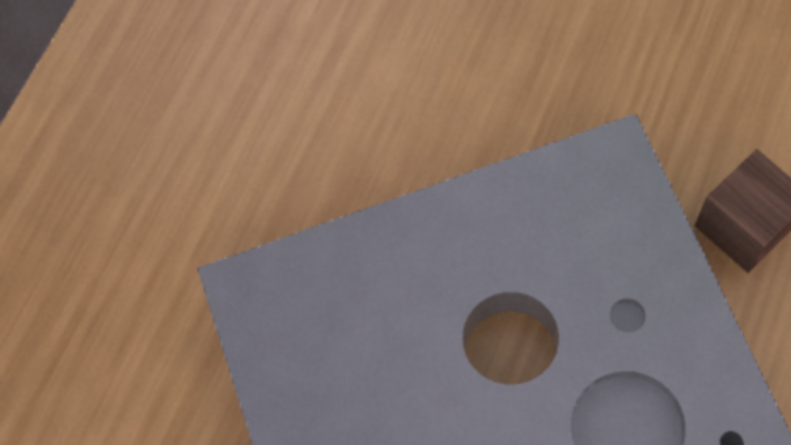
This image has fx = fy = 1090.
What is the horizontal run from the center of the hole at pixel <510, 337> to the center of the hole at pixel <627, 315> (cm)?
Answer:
3.4
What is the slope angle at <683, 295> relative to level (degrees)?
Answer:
0
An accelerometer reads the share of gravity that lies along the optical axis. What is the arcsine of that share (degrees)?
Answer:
66
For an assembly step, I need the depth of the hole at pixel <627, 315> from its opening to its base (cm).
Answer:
0.4
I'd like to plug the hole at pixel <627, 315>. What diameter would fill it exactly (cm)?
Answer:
1.0
